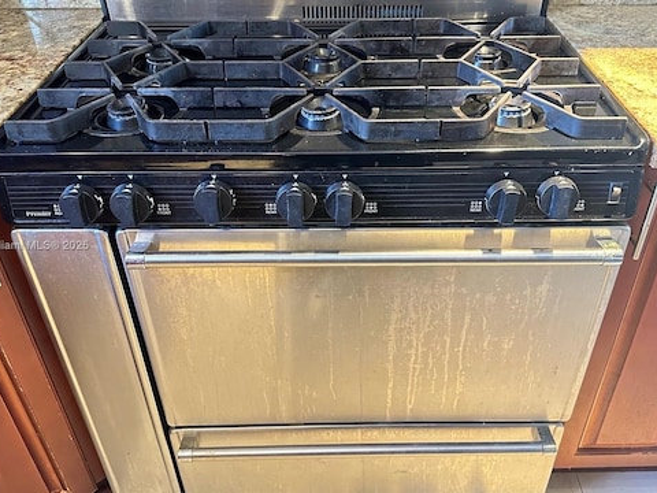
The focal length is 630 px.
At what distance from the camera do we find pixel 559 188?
891 millimetres

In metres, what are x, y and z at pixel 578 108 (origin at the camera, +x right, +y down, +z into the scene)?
(0.39, -0.22, 0.97)

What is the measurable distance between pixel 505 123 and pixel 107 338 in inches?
29.4

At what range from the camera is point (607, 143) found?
2.96 feet

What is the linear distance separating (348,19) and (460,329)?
2.28ft

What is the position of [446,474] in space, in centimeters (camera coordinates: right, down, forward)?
(25, 47, 130)

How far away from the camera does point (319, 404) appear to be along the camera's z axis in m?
1.18

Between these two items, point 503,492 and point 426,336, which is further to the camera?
point 503,492

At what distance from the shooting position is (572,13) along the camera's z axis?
1.42 meters

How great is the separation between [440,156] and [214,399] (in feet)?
2.02

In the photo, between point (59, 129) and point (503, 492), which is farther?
point (503, 492)

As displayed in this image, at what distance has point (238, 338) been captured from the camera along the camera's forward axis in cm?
108

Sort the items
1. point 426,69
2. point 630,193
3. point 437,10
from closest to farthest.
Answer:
point 630,193 < point 426,69 < point 437,10

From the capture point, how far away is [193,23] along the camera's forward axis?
1.34m

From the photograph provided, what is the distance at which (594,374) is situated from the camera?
3.99 feet

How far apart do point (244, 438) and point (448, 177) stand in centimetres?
67

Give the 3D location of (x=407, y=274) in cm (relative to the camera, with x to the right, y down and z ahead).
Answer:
(13, 4, 100)

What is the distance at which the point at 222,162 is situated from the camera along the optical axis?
0.91 m

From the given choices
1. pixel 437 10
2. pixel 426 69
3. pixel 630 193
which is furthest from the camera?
pixel 437 10

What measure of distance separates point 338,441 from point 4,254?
69cm

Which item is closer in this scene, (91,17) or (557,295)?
(557,295)

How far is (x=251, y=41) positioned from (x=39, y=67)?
0.39m

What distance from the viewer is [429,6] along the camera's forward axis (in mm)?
1323
